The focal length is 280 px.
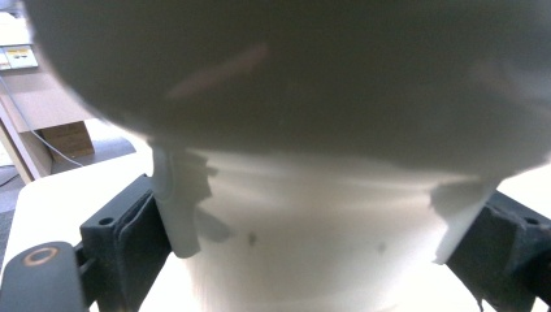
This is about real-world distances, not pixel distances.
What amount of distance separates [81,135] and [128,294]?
6.570 ft

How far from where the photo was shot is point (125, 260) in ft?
0.21

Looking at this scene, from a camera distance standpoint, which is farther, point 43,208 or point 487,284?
point 43,208

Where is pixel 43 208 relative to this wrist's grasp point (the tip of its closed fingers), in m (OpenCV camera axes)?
(-0.273, 0.054, 0.204)

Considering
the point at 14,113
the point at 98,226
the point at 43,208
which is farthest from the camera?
the point at 14,113

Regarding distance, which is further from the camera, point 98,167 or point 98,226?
point 98,167

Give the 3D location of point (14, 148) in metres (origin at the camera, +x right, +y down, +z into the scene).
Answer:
(-1.230, -0.031, 1.324)

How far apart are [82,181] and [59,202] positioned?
0.04 meters

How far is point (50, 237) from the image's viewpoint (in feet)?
0.92

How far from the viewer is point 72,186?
35.1 cm

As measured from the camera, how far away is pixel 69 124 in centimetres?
161.3

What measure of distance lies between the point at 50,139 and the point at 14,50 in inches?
20.89

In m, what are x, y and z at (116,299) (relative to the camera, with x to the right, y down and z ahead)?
(-0.038, 0.035, 0.067)

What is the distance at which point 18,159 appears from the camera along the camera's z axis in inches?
52.97

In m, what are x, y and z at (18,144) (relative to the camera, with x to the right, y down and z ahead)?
(-1.214, -0.050, 1.326)

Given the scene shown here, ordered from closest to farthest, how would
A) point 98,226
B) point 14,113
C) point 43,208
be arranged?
point 98,226 < point 43,208 < point 14,113

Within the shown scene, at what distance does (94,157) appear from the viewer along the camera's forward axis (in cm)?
171.0

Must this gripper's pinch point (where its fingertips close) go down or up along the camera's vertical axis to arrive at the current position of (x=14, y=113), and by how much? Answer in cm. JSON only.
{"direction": "up", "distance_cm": 19.6}

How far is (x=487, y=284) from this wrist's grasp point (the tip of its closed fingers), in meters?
0.07

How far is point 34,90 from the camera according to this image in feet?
4.16

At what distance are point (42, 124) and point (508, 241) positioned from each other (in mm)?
1746

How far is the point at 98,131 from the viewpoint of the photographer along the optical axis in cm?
202.5

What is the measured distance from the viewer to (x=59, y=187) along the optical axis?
13.80 inches

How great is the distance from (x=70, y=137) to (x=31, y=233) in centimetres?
166.5

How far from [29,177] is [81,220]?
4.907 feet

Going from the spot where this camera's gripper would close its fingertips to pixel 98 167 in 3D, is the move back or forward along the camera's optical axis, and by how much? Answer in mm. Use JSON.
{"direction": "forward", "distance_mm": 272}
